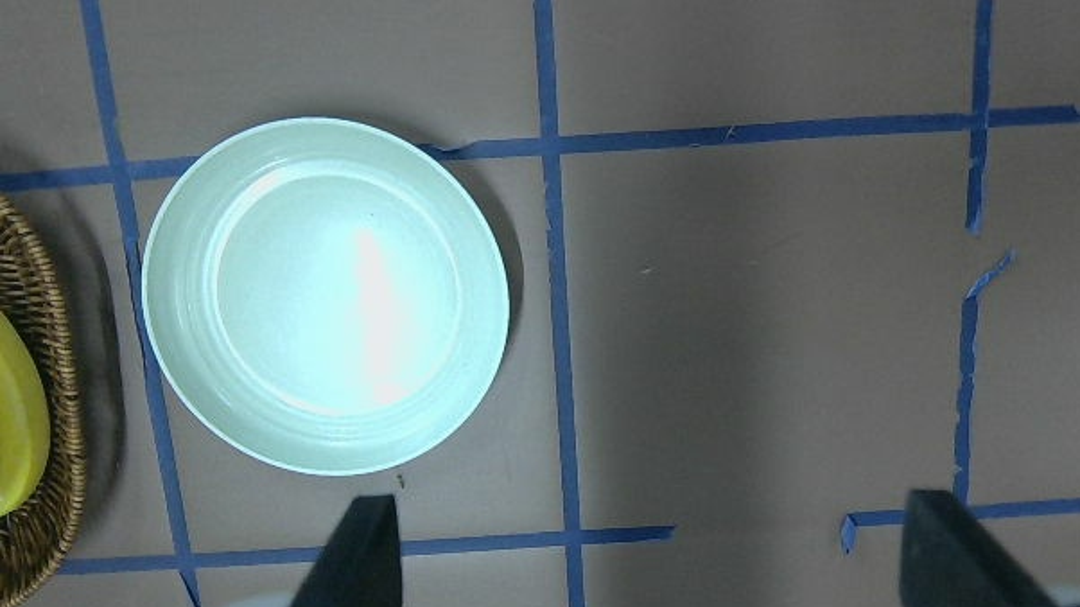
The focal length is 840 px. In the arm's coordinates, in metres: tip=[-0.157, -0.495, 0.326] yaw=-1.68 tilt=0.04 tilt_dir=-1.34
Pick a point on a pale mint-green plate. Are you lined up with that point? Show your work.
Pale mint-green plate: pixel (329, 306)
Spot straight below the gripper: (599, 270)
Gap right in the image ≈ -0.153 m
Gap up in the image ≈ -0.017 m
Image right, in the arm's axes = (cos(yaw), sin(yaw)) = (cos(-1.68), sin(-1.68)) = (-0.109, -0.994)
Image up, in the arm's axes = (-sin(yaw), cos(yaw)) = (0.994, -0.109)
Move = gap right × image right + gap up × image up = -0.153 × (-0.109, -0.994) + (-0.017) × (0.994, -0.109) = (0.000, 0.154) m
New position = tip + move = (-0.157, -0.495) + (0.000, 0.154) = (-0.157, -0.341) m
Length of the move = √(0.000² + 0.154²) = 0.154 m
Lined up (within 0.02 m)? 0.154 ≥ 0.02, so no
